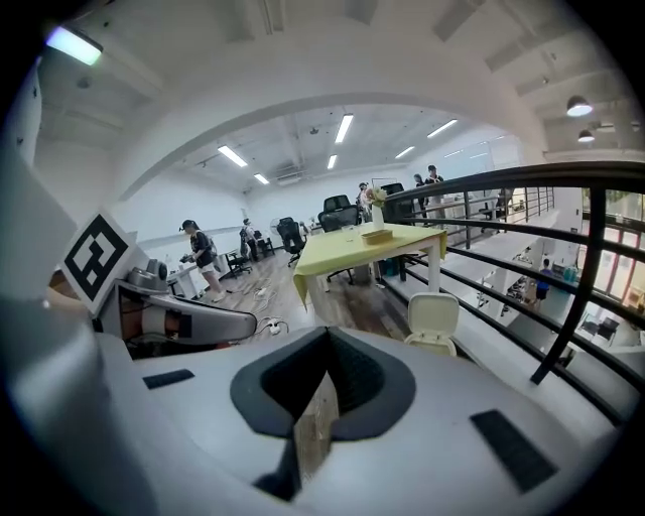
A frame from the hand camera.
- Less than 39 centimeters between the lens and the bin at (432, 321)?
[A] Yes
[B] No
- B
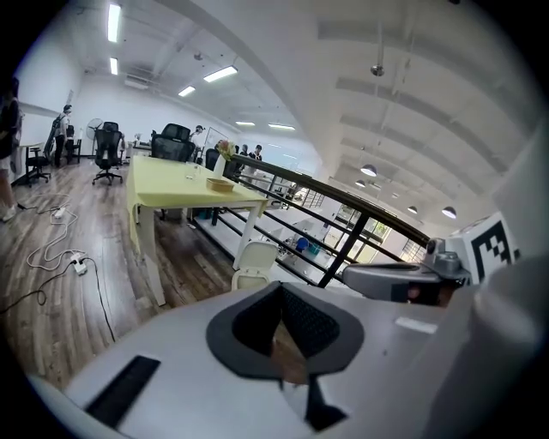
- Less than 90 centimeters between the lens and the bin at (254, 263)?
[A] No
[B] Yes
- B
